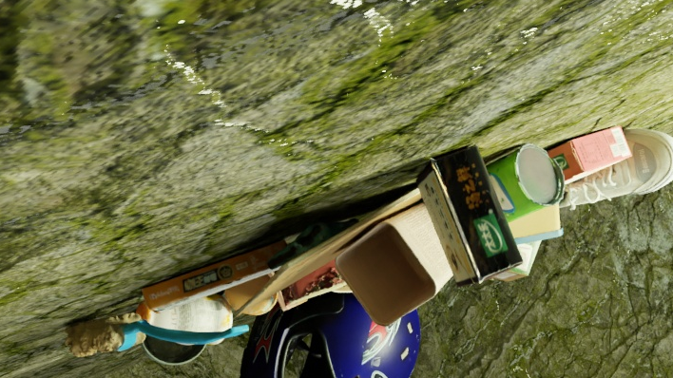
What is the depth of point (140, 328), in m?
0.899
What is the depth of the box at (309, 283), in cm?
107.5
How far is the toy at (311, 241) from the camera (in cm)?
89.2
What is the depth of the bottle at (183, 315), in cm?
104.0
